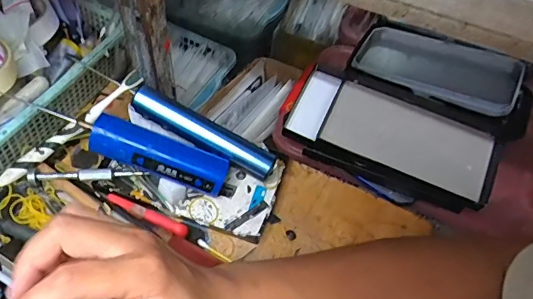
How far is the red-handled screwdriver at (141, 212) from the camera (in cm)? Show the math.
Opposite edges: (104, 195), (189, 233)
Real size across the line of sight ≈ 9.1 cm
Size in pixels = √((189 - 104)² + (233 - 195)²) = 93 px
Focal length ≈ 440 px
Depth = focal length · real size / size in pixels = 440 · 9.1 / 93 = 43.1 cm
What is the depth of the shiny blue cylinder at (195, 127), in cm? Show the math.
Opposite edges: (133, 95), (273, 171)
Real size across the line of sight ≈ 16.1 cm
Size in pixels = √((273 - 133)² + (171 - 95)²) = 159 px
Depth = focal length · real size / size in pixels = 440 · 16.1 / 159 = 44.6 cm
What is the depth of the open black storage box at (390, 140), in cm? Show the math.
Opposite edges: (293, 103), (492, 182)
Real size across the line of sight ≈ 23.6 cm
Size in pixels = √((492 - 293)² + (182 - 103)²) = 214 px
Depth = focal length · real size / size in pixels = 440 · 23.6 / 214 = 48.5 cm
